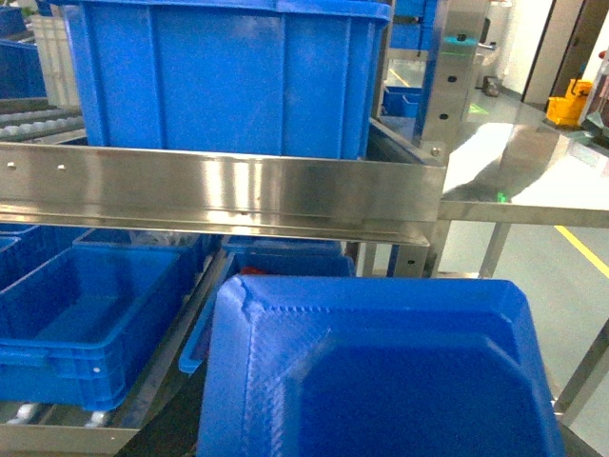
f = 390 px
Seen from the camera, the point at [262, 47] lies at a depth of 0.391 m.
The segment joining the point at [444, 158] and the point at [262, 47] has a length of 0.310 m.
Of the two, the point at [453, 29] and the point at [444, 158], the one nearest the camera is the point at [453, 29].
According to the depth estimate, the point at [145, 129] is 0.428 m from the camera.
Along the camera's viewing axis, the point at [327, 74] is 0.401 m out.
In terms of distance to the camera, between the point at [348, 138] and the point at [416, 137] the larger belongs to the point at [416, 137].
